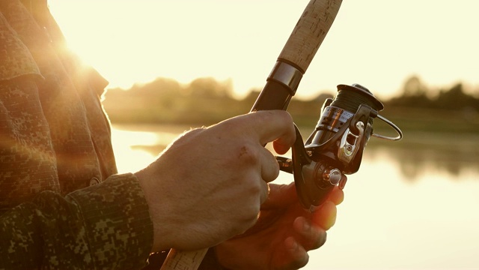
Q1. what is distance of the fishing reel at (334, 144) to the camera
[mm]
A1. 742 mm

